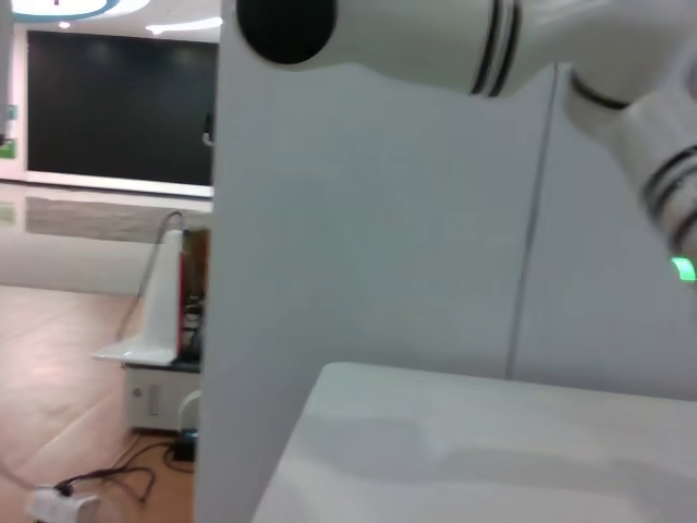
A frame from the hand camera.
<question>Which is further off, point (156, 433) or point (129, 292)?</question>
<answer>point (129, 292)</answer>
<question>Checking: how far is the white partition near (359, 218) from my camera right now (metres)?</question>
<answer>approx. 0.74 m</answer>
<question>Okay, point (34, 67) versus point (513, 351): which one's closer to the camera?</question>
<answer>point (513, 351)</answer>
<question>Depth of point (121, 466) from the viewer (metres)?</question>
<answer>approx. 1.85 m</answer>
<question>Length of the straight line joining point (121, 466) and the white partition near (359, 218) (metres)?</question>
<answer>approx. 1.43 m</answer>
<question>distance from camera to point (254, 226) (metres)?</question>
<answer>approx. 0.76 m</answer>
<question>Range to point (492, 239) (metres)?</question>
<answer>approx. 0.73 m</answer>
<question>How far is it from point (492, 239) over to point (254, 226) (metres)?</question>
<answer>approx. 0.27 m</answer>
